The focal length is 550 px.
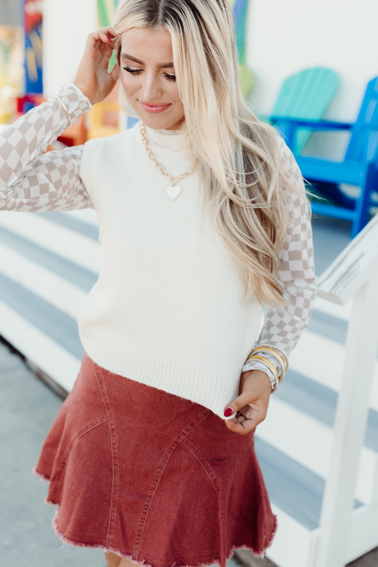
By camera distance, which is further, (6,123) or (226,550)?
(6,123)

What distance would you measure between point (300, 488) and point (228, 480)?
2.69ft

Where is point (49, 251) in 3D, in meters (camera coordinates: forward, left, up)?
(3.74, 0.96, 0.22)

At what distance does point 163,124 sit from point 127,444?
63 centimetres

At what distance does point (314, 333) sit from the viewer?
2098mm

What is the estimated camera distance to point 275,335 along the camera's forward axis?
1.15 meters

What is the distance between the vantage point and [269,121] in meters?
3.83

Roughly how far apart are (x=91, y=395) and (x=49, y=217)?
2804 mm

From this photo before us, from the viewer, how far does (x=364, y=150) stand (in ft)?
11.6

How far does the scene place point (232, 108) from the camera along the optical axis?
3.36ft

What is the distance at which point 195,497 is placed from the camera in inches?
42.4

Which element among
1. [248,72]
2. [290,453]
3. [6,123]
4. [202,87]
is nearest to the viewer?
[202,87]

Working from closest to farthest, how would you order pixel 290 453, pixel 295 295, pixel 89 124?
pixel 295 295
pixel 290 453
pixel 89 124

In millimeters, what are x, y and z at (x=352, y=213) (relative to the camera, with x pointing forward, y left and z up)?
(3343, -993, 427)

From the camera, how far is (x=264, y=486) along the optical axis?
1246 millimetres

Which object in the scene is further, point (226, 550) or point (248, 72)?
point (248, 72)

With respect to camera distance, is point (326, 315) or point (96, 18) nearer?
point (326, 315)

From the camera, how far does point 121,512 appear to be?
3.66 feet

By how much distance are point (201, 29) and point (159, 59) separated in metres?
0.09

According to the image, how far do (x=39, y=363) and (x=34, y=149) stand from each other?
7.14ft

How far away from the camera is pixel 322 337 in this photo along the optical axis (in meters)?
2.07

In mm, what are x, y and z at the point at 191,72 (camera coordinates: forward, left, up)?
(947, -4, 366)

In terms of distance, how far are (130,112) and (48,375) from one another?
2.26 meters
